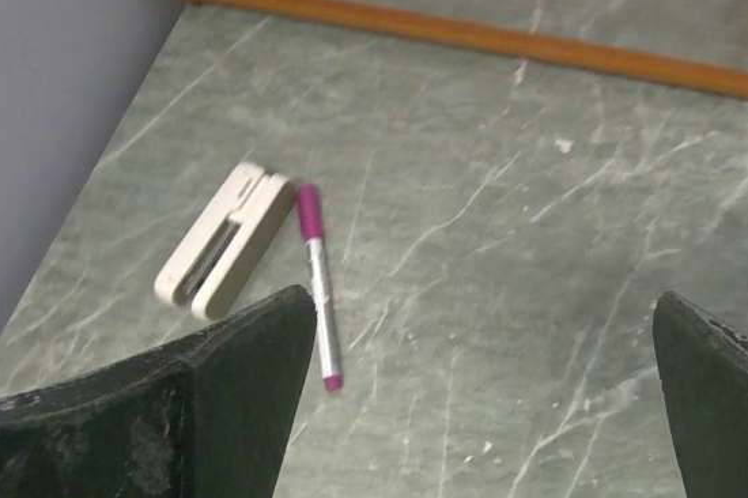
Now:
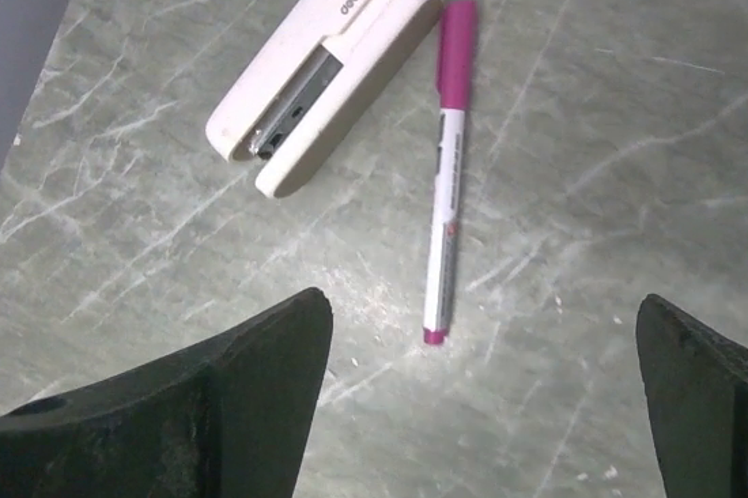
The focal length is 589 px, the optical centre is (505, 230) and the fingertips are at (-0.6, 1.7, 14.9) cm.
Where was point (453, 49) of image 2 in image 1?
[307, 209]
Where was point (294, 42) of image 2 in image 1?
[210, 220]
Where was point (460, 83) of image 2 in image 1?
[315, 226]
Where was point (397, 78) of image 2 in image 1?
[277, 237]
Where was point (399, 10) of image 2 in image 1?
[271, 188]
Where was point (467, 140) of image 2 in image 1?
[327, 258]
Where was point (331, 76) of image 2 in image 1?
[235, 233]
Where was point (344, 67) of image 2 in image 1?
[243, 224]
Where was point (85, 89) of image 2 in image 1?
[53, 305]
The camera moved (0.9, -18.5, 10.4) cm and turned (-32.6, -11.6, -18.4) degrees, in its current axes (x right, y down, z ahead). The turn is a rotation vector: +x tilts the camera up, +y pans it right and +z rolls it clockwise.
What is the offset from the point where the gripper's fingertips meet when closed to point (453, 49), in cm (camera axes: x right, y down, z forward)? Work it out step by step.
Match in image 1: (307, 209)
Lens distortion: small
Without the rotation = (307, 209) rotated by (32.6, 11.6, 18.4) degrees = (484, -221)
Disparity in y = -221 - 49 = -270 px
Pixels from centre = -221 - 230 = -451 px
Depth = (focal length * move down - pixels from centre * move ahead) / disparity = (589 * (-18.5) - (-451) * 10.4) / (-270) = (-10896.5 - (-4690.4)) / (-270) = -6206.1 / (-270) = 23.0 cm
Right of the camera = (x - centre x) * depth / focal length = (453 - 505) * 23.0 / 589 = -2.0 cm
Down from the camera = (y - centre y) * depth / focal length = (49 - 230) * 23.0 / 589 = -7.1 cm
Offset = (right, down, depth) - fingertips = (-2.0, -7.1, 23.0) - (-0.6, 1.7, 14.9) = (-1.4, -8.8, 8.1) cm
Between the fingers? no
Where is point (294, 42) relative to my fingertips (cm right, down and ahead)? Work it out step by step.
Match in image 1: (210, 220)
Lens distortion: small
Without the rotation = (210, 220) rotated by (32.6, 11.6, 18.4) degrees = (378, -236)
Disparity in y = -236 - 42 = -278 px
Pixels from centre = -236 - 230 = -466 px
Depth = (focal length * move down - pixels from centre * move ahead) / disparity = (589 * (-18.5) - (-466) * 10.4) / (-278) = (-10896.5 - (-4846.4)) / (-278) = -6050.1 / (-278) = 21.8 cm
Right of the camera = (x - centre x) * depth / focal length = (294 - 505) * 21.8 / 589 = -7.8 cm
Down from the camera = (y - centre y) * depth / focal length = (42 - 230) * 21.8 / 589 = -7.0 cm
Offset = (right, down, depth) - fingertips = (-7.8, -7.0, 21.8) - (-0.6, 1.7, 14.9) = (-7.2, -8.7, 6.9) cm
Between the fingers? no
